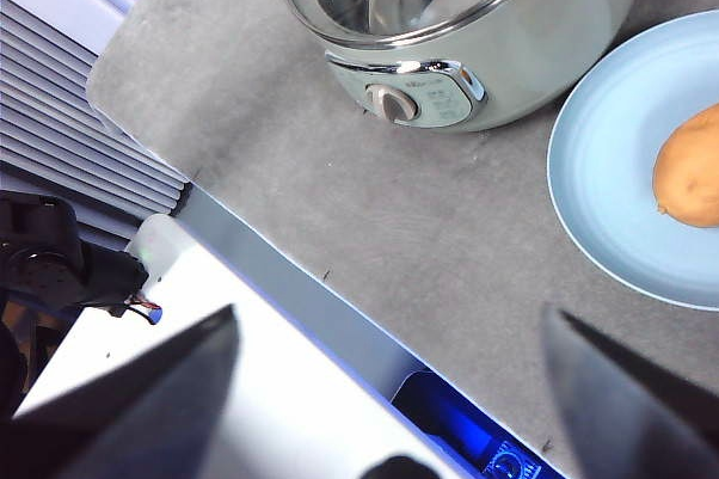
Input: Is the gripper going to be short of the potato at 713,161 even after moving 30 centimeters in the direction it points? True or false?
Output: false
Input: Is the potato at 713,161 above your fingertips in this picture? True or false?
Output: true
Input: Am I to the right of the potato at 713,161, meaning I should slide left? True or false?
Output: false
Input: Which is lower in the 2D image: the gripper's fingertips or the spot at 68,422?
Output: the spot at 68,422
